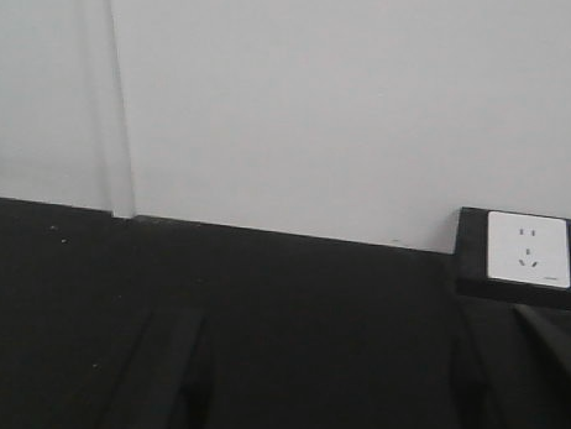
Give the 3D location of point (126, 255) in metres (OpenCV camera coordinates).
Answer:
(-0.188, 0.048, 0.748)

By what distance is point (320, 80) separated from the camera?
69.5 cm

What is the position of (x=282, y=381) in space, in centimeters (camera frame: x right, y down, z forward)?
(-0.2, 15.1, 56.1)

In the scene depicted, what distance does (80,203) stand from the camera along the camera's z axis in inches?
33.59

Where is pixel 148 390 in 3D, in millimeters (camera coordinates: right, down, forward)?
(-19, 25, 91)

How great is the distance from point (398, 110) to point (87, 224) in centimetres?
42.6

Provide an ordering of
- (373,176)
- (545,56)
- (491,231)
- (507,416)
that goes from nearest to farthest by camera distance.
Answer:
(507,416)
(545,56)
(491,231)
(373,176)

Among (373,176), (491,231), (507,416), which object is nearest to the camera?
(507,416)

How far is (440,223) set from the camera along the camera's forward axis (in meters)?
0.740

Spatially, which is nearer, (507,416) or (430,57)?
(507,416)

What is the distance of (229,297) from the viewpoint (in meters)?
0.674

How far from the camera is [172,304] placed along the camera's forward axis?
0.661 metres

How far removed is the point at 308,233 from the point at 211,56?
25.1 centimetres

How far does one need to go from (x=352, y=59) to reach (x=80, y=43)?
0.327 meters

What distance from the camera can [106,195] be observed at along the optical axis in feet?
2.747

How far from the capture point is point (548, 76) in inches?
24.87

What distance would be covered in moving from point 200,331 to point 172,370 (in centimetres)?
1.5

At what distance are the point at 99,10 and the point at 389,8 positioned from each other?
33.6 cm

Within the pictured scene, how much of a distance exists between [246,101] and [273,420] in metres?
0.372

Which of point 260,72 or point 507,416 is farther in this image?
point 260,72

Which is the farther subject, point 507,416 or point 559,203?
point 559,203

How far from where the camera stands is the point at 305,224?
787 mm

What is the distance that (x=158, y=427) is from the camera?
8.4 centimetres
